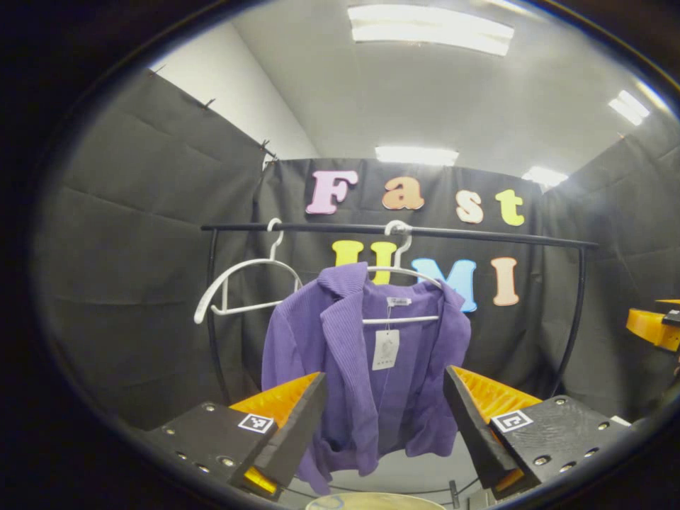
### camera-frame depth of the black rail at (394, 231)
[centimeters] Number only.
41.5

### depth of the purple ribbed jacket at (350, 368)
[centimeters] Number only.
26.0

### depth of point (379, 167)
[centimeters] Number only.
140.9

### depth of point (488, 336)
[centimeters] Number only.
95.6

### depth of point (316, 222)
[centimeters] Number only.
134.3

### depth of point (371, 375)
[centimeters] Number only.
40.1

